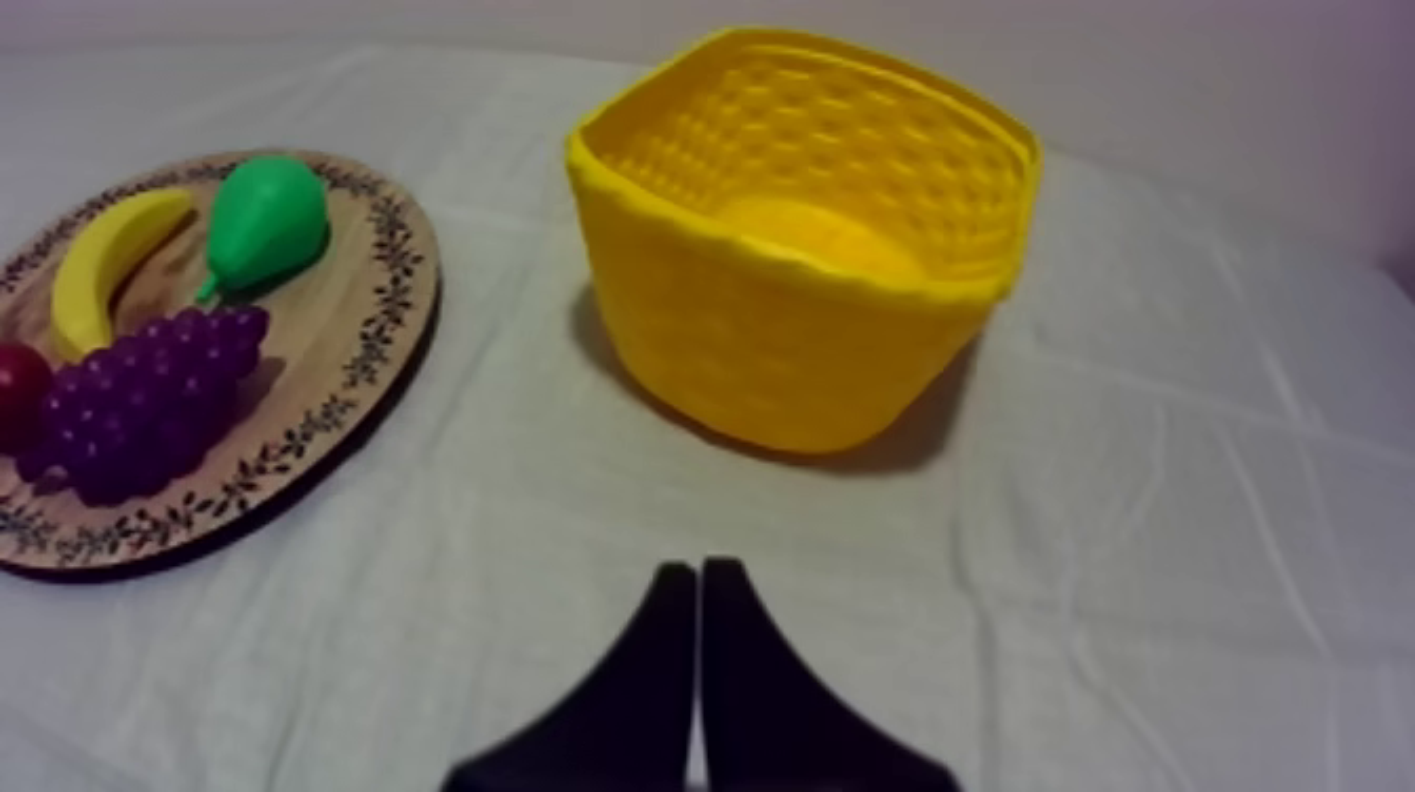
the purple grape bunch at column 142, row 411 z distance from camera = 25.7 centimetres
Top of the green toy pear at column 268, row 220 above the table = 5.3 centimetres
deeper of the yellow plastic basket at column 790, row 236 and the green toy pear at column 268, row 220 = the yellow plastic basket
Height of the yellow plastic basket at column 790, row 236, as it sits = 10.9 centimetres
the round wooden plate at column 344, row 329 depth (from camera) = 34.8 centimetres
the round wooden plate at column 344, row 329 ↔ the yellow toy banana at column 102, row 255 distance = 15.6 centimetres
